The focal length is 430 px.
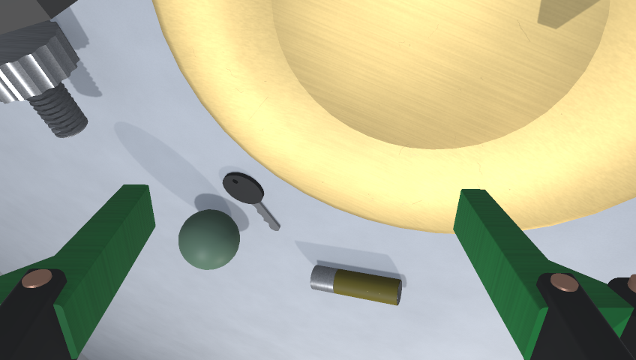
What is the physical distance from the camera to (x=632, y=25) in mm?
133

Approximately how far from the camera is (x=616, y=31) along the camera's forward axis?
0.450 ft

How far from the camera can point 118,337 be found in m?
0.77

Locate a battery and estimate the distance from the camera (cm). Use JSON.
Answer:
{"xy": [356, 284], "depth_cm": 30.3}

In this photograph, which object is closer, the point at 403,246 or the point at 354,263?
the point at 403,246

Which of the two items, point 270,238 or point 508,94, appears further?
point 270,238

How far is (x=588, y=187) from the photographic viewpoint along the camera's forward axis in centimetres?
17.3

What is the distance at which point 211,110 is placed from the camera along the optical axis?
0.20 m

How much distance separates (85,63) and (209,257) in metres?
0.14

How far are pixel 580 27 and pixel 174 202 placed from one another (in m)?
0.28

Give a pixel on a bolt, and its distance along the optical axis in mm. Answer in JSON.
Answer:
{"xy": [39, 71], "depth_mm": 203}

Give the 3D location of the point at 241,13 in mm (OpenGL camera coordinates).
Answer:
(-31, 68, -172)

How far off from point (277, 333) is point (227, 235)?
0.23 meters

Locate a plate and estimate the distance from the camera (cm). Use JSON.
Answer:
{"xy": [423, 100], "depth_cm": 18.1}

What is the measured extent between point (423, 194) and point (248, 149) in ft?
0.30

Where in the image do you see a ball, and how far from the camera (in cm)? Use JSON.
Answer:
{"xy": [208, 239], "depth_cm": 28.4}

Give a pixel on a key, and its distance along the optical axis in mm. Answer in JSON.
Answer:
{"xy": [249, 194], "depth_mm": 280}

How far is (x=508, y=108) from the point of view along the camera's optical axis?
0.562 feet

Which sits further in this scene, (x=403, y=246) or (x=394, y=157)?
(x=403, y=246)

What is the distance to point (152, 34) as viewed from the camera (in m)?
0.21

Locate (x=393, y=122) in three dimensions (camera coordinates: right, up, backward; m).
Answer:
(0.035, 0.026, -0.195)

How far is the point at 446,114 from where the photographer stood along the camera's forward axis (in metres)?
0.18
